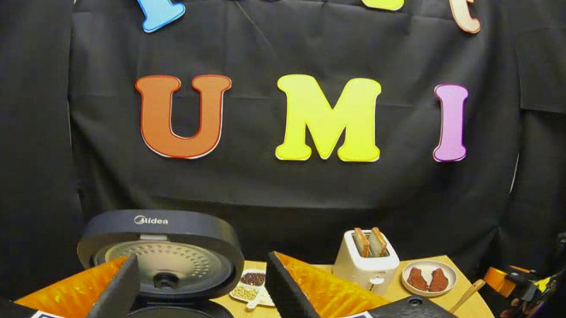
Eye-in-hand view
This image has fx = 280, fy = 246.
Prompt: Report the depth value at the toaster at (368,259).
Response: Looking through the camera, the toaster at (368,259) is about 573 millimeters away.

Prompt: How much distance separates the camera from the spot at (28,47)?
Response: The picture puts the spot at (28,47) at a depth of 488 millimeters.

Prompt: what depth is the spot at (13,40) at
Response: By my estimate, the spot at (13,40) is 425 millimeters from the camera.

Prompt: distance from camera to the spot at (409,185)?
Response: In this image, the depth of the spot at (409,185) is roughly 853 millimeters.

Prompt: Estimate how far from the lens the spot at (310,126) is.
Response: Along the camera's viewing axis, the spot at (310,126) is 824 millimeters out.

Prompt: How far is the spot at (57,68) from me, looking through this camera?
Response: In camera coordinates, the spot at (57,68) has a depth of 623 millimeters.

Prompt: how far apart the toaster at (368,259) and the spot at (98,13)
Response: A straight line from the toaster at (368,259) to the spot at (98,13) would be 1194 millimeters long.

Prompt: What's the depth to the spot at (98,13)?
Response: The picture puts the spot at (98,13) at a depth of 673 millimeters.

